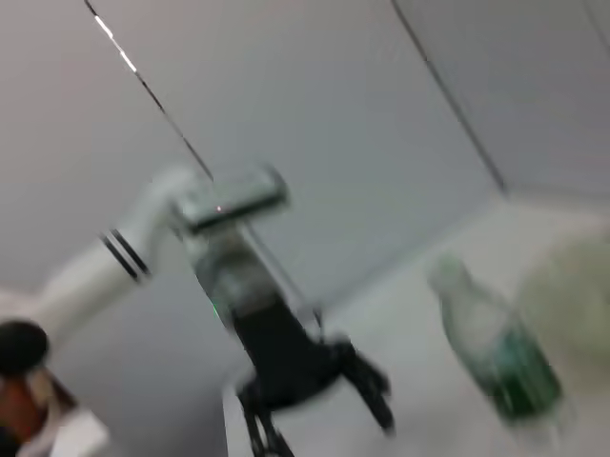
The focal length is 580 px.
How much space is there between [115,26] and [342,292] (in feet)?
1.87

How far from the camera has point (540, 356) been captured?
0.46m

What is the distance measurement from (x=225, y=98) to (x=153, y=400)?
21.06 inches

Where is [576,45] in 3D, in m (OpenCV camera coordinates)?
(0.276, -0.193, 0.608)

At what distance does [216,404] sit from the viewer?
1030mm

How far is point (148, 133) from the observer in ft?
3.06

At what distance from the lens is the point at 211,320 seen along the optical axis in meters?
1.00

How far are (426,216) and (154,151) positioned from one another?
47.1 cm

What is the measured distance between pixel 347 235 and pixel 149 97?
396mm

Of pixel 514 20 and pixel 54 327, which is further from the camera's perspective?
pixel 514 20

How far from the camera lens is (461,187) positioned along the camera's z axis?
1.01 m

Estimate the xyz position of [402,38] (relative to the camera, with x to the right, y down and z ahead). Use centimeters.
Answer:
(15.0, -31.4, 95.2)

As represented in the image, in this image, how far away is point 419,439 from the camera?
0.60m

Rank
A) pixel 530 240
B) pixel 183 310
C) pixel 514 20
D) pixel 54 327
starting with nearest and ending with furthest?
pixel 54 327
pixel 514 20
pixel 530 240
pixel 183 310

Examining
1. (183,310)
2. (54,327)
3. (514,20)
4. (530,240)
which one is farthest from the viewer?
(183,310)

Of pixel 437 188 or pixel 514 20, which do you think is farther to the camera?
pixel 437 188

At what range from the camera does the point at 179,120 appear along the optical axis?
933mm

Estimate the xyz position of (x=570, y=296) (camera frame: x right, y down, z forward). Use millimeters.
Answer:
(270, 70, 606)

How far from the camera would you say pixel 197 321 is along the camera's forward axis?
1.00m

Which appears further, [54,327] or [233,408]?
[233,408]

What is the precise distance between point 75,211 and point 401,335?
550mm

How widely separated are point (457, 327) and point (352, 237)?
55.1 centimetres

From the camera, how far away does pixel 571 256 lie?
0.63 meters
